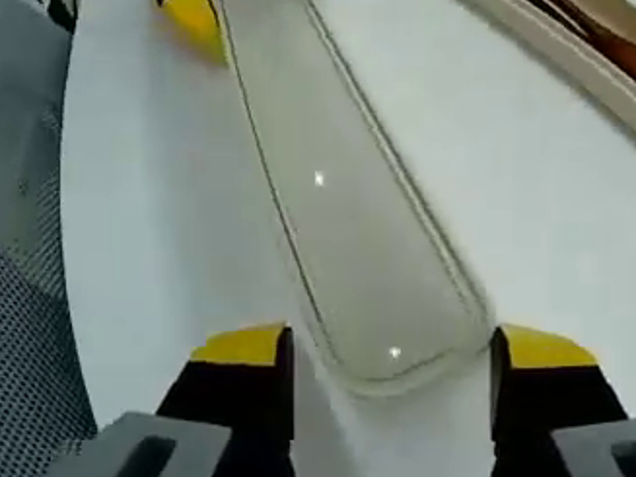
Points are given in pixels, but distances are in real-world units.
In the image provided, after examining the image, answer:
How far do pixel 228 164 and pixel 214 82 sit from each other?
0.054m

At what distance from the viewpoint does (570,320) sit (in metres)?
0.119

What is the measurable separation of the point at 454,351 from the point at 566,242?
5.5cm

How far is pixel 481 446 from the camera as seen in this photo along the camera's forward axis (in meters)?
0.113

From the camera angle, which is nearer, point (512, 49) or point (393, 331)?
point (393, 331)

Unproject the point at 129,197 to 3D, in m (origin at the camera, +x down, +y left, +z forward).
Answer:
(-0.015, 0.091, 0.183)

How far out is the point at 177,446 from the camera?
0.215 ft

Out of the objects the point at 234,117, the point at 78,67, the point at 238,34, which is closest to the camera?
the point at 234,117

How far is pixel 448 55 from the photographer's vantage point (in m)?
0.168

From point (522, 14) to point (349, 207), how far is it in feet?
0.404

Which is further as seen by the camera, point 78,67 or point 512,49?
point 78,67

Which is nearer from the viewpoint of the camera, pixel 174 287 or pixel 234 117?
pixel 174 287

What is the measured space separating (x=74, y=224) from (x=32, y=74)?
148mm

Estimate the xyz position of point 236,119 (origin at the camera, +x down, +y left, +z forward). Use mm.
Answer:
(-54, 39, 184)

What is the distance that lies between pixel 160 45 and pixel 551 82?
0.223m

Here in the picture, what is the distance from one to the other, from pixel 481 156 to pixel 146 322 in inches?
5.86

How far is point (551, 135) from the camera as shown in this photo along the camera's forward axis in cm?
14.2

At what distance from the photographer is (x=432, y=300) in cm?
13.3

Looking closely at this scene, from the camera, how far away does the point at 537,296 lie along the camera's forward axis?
0.125 m

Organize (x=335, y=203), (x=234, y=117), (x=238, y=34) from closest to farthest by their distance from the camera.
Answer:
(x=335, y=203), (x=234, y=117), (x=238, y=34)

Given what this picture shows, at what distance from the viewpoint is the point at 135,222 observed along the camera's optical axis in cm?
17.6

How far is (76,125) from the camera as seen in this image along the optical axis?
216 millimetres

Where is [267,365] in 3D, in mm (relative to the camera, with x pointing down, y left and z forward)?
(32, 13, 99)
